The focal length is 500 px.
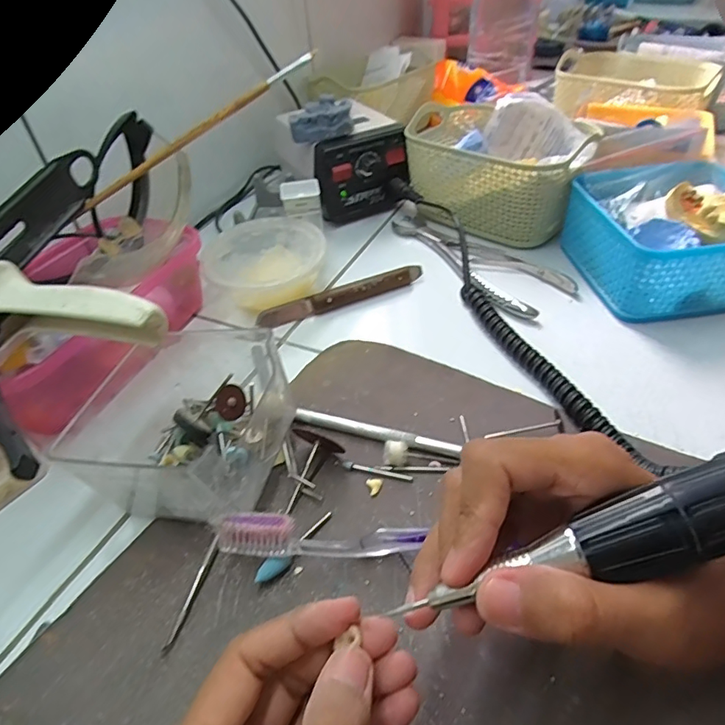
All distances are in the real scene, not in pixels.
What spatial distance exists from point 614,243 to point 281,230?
0.28m

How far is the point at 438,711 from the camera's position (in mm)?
210

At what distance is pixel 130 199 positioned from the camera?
1.364 feet

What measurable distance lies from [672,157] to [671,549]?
0.41 m

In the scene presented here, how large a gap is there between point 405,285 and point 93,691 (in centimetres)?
33.8

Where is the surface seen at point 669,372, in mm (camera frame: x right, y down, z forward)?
(211, 6, 341)

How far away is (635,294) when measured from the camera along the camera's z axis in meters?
0.36

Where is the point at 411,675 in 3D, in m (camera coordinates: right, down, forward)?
(0.018, 0.113, 0.182)

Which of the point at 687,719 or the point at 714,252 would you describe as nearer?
the point at 687,719

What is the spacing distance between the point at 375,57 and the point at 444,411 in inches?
22.92

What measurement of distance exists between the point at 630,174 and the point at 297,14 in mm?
453

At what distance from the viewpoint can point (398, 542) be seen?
0.25m

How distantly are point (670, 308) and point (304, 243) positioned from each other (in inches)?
11.57

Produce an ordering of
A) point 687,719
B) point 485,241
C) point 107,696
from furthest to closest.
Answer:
point 485,241 → point 107,696 → point 687,719

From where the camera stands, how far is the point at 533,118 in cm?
47.2

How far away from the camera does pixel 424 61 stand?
679mm

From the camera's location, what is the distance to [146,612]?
0.25 meters

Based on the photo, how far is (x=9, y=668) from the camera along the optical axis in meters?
0.23

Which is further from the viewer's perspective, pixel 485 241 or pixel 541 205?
pixel 485 241

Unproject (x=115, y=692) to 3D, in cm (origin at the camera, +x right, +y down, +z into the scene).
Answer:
(-10.8, 14.4, 22.2)

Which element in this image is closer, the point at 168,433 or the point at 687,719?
the point at 687,719

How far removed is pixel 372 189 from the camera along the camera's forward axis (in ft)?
1.64

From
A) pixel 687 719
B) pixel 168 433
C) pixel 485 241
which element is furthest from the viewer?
pixel 485 241
